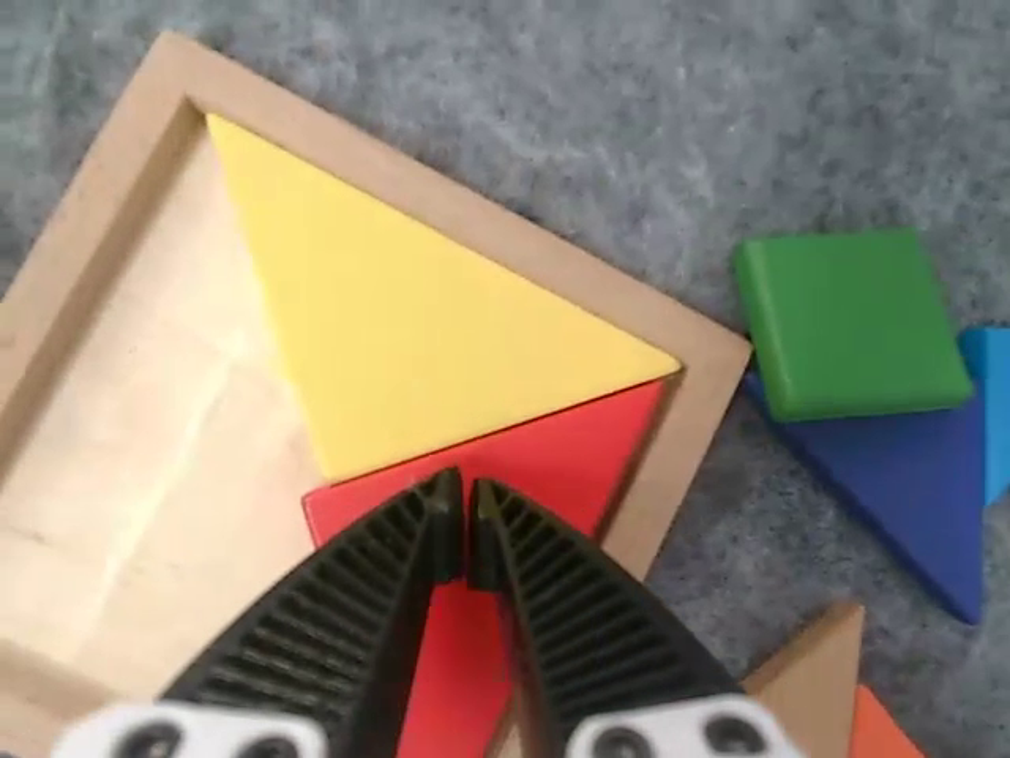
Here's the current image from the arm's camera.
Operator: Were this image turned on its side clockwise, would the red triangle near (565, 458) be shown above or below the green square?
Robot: above
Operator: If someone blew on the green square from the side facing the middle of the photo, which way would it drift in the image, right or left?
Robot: right
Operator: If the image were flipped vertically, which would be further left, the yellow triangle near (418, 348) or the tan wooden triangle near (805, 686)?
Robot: the yellow triangle
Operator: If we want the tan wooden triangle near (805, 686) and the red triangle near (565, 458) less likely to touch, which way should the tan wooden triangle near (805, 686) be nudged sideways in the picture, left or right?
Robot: right
